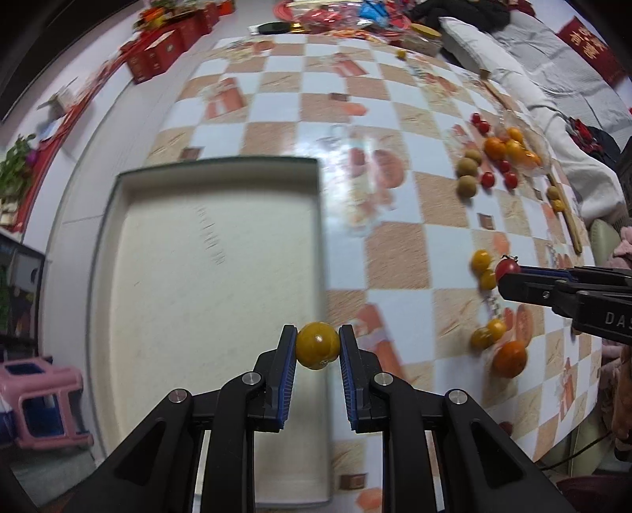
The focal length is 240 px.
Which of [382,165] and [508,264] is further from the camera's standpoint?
[382,165]

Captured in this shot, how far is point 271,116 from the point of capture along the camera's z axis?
0.822 ft

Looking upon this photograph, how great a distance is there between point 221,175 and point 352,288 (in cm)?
15.9

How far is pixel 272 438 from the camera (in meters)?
0.163

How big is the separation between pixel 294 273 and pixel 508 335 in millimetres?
239

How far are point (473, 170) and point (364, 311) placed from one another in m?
0.213

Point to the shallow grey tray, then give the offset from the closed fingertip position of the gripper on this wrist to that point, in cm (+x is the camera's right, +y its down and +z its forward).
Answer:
[221,166], offset (-8.7, -12.8, 6.3)

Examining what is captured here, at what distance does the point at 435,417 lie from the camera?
0.063 m

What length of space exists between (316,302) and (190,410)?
0.142 m

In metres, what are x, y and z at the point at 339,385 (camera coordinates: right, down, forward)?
(0.018, 0.095, 0.183)

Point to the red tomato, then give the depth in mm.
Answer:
[508,266], 134 mm

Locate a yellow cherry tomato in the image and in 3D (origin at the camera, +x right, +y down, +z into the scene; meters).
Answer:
(318,350), at (0.000, 0.037, 0.109)

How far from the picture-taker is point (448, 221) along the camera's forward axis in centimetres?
22.9

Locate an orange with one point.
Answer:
(510, 357)

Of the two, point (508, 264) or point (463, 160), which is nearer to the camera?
point (508, 264)

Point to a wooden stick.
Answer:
(571, 225)

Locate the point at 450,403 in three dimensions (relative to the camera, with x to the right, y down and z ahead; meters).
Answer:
(0.043, 0.044, 0.063)

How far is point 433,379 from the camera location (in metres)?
0.188

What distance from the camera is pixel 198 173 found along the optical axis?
197mm

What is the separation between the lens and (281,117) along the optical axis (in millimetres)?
251

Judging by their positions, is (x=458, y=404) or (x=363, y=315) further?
(x=363, y=315)

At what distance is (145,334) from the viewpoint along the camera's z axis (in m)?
0.170
